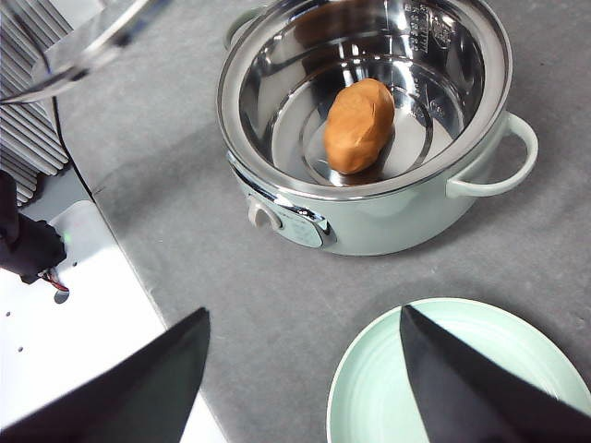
* **larger camera distance the point at (198, 152) or the point at (511, 383):** The point at (198, 152).
* **larger camera distance the point at (124, 82) or the point at (155, 221):** The point at (124, 82).
* **larger camera distance the point at (534, 423) or the point at (62, 233):** The point at (62, 233).
* **estimated 3D distance, the point at (198, 152) to the point at (155, 221):** 100 mm.
* **camera depth of the point at (558, 18):** 481 mm.
* **distance from the point at (558, 18) to the point at (511, 383):** 541 mm.
